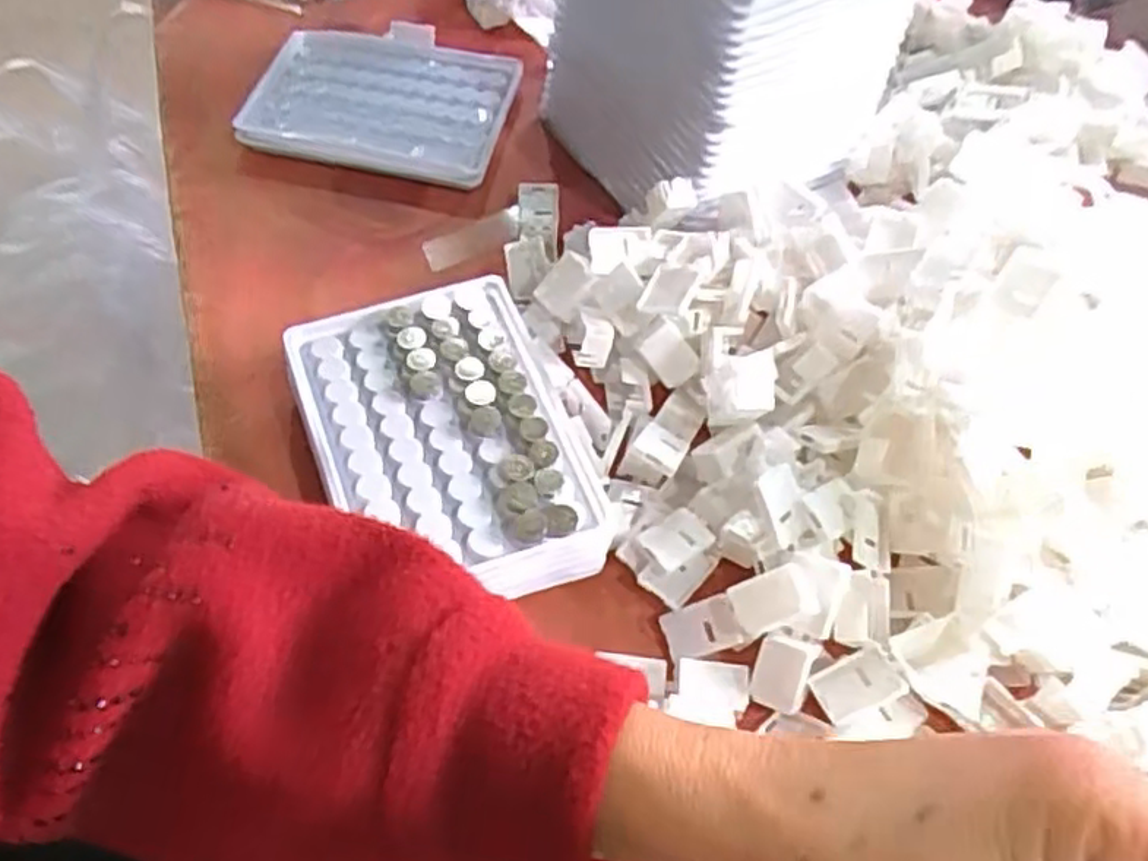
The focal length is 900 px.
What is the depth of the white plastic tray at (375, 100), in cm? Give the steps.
Edges: (260, 77), (504, 124)
Real span ≈ 13.1 cm
Span in pixels = √((504 − 260)² + (124 − 77)²) = 248 px
Depth = focal length × real span ÷ span in pixels = 900 × 13.1 ÷ 248 = 47.5 cm
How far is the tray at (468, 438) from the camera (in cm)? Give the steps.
Edges: (418, 292), (510, 600)
Real span ≈ 12.5 cm
Span in pixels = √((510 − 418)² + (600 − 292)²) = 321 px
Depth = focal length × real span ÷ span in pixels = 900 × 12.5 ÷ 321 = 35.0 cm
